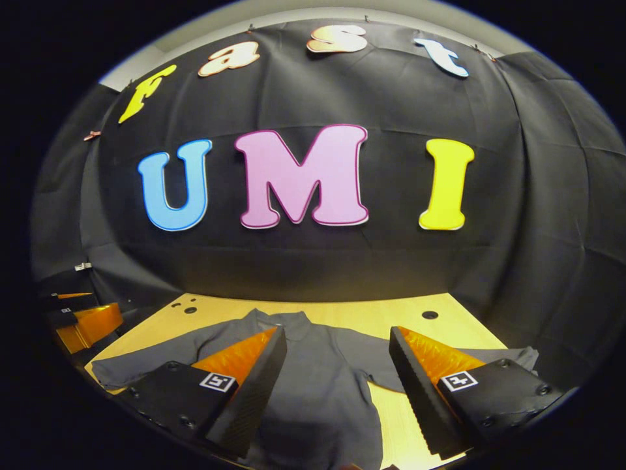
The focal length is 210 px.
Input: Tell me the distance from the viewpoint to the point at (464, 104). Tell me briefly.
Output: The camera is 46.6 centimeters from the point at (464, 104).
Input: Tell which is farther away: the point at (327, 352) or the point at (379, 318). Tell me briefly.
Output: That's the point at (379, 318).
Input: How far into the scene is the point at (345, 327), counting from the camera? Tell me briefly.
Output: About 58.0 centimeters from the camera.
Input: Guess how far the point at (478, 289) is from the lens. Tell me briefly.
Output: It's 68.6 centimeters away.
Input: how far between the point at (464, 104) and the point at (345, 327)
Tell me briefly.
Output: Somewhere around 98.2 centimeters.
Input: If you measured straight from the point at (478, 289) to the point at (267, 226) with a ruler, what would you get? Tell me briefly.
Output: 91.7 centimeters
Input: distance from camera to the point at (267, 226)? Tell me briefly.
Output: Estimated at 63.7 centimeters.
